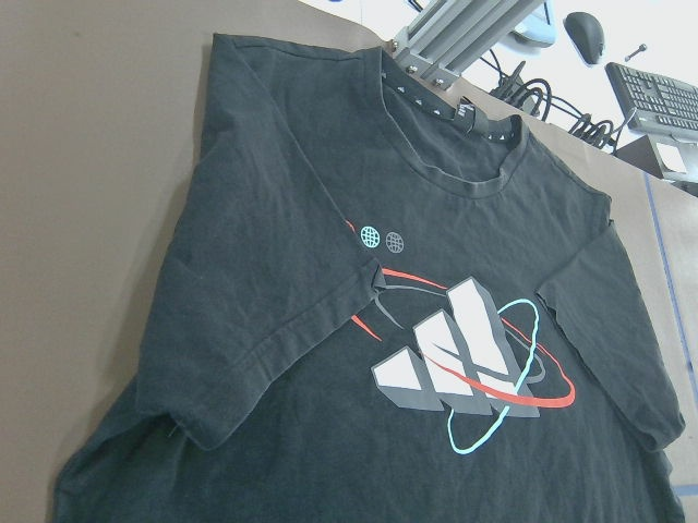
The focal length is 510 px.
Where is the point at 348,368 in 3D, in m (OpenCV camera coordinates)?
(-0.001, 0.072, 0.348)

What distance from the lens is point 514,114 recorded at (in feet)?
1.788

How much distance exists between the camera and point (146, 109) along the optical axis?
33.1 centimetres

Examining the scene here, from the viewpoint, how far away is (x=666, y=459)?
50.5 cm

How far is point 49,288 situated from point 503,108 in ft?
1.556

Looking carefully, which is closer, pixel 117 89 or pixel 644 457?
pixel 117 89

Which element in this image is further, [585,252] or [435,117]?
[585,252]

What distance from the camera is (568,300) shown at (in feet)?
1.653

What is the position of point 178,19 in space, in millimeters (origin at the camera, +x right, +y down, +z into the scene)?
(-124, -178, 366)

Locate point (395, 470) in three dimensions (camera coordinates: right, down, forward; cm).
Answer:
(3.1, 13.8, 34.0)

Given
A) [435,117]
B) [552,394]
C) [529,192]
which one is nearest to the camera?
[552,394]

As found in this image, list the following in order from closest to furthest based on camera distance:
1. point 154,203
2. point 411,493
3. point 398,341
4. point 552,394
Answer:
point 154,203 → point 411,493 → point 398,341 → point 552,394

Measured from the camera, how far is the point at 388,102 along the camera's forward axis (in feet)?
1.476

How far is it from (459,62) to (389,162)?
128 mm

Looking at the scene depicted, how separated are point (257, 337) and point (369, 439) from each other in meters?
0.103

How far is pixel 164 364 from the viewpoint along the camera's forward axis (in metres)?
0.261

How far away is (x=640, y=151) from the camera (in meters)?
0.844

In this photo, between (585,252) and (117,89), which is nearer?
(117,89)

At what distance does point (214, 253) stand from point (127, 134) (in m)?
0.095

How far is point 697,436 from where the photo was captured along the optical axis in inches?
21.84

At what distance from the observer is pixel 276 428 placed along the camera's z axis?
12.11 inches

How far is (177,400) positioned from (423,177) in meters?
0.281

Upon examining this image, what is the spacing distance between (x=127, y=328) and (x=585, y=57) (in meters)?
0.982
